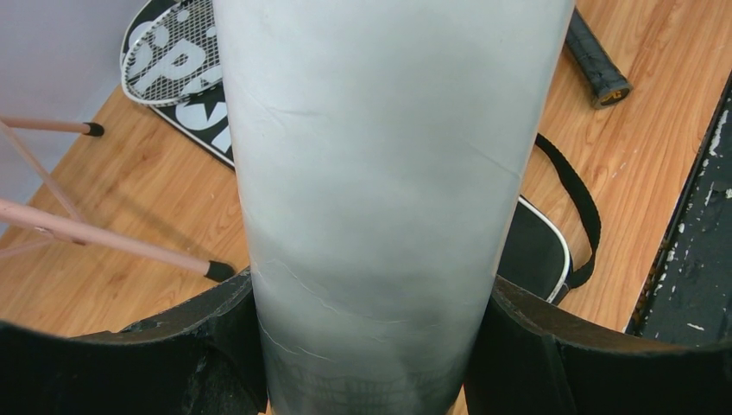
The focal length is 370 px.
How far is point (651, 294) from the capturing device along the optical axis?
268 mm

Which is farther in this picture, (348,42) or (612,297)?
(612,297)

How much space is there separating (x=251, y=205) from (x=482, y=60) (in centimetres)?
5.1

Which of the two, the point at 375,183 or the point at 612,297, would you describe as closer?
the point at 375,183

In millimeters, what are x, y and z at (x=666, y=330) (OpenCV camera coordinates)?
(205, 83, 257)

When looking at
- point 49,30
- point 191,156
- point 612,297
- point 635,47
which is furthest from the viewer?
point 49,30

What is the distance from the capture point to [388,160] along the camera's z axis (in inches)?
2.40

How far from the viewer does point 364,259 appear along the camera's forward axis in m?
0.070

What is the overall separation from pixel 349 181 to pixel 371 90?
0.61 inches

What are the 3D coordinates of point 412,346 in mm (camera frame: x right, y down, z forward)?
(9, 30, 83)

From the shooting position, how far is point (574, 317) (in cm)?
8.5

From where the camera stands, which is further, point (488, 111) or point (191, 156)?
point (191, 156)

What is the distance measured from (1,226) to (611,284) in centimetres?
74.6

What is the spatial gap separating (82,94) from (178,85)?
0.630 feet

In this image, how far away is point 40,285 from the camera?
1.507 ft

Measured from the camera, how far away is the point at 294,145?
6.2 centimetres

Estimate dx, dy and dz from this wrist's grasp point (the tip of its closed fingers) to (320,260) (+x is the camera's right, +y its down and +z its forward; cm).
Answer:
(-0.9, -0.8, -7.7)

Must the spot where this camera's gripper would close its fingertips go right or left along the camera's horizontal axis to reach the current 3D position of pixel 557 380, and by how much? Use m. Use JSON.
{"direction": "right", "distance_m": 0.033}

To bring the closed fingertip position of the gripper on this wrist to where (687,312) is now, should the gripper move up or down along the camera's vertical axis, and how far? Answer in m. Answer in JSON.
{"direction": "down", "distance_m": 0.053}

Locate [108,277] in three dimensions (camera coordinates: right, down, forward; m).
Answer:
(-0.308, 0.077, 0.430)

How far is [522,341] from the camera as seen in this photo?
0.078 m

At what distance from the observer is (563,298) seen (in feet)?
0.926

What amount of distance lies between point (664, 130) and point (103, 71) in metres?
0.719

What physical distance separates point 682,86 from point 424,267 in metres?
0.368

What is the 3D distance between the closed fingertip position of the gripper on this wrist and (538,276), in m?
0.178

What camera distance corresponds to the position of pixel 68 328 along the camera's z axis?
1.378ft

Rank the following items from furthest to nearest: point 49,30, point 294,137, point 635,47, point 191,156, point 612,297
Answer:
point 49,30
point 191,156
point 635,47
point 612,297
point 294,137
